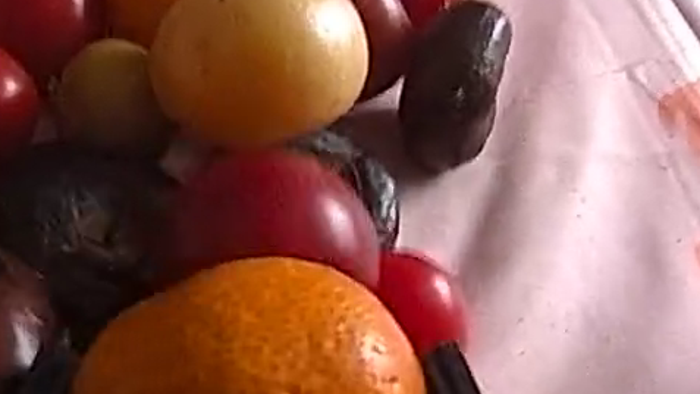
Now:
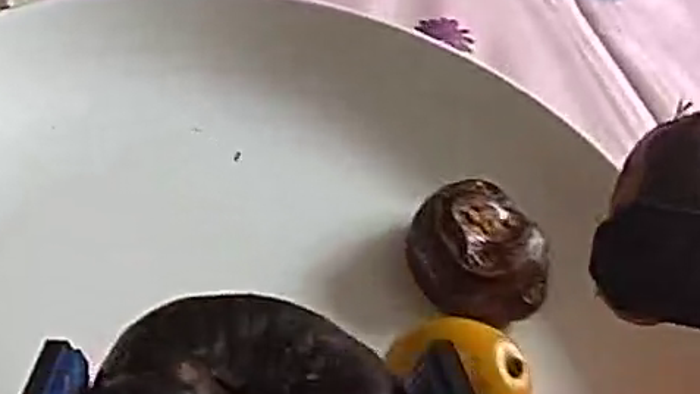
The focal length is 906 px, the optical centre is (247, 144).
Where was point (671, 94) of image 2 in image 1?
out of view
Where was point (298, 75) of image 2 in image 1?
out of view
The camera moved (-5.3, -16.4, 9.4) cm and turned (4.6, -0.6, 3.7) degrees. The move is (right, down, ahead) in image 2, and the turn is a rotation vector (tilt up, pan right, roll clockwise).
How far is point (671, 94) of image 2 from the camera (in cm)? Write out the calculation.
Same point in image 1: out of view, so can't triangulate
Depth ≈ 35.8 cm
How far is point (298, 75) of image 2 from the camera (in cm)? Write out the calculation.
Same point in image 1: out of view, so can't triangulate
Depth ≈ 29.4 cm
